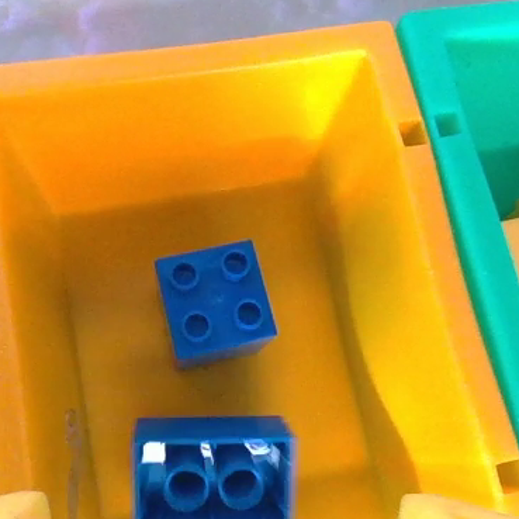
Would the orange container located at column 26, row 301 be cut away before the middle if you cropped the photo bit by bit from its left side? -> yes
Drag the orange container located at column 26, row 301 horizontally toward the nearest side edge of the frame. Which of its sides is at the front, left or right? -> left
